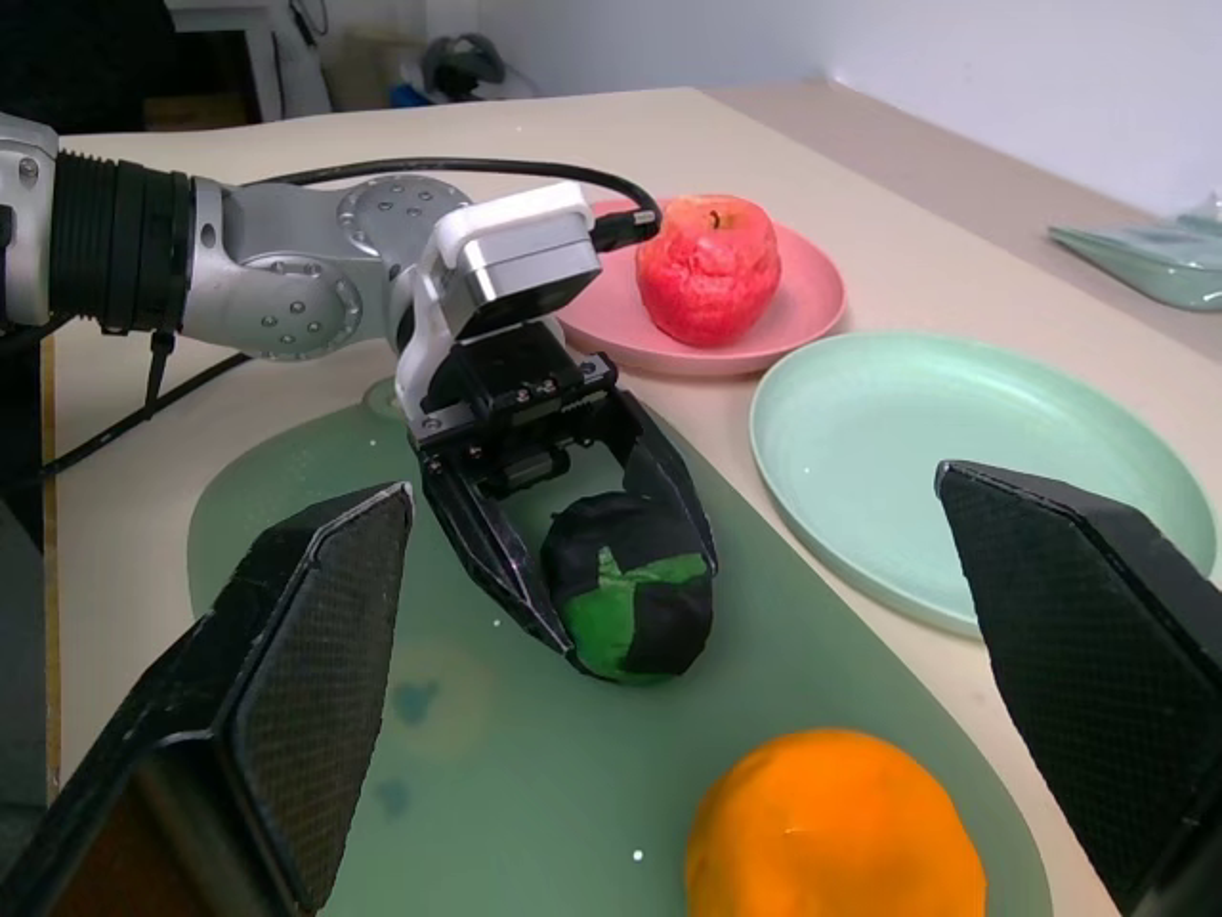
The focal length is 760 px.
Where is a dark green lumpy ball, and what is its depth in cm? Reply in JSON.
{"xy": [631, 577], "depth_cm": 22.3}
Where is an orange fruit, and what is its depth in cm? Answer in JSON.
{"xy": [825, 826], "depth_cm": 17.1}
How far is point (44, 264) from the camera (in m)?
0.236
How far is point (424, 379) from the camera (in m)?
0.261
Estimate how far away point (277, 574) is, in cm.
7.0
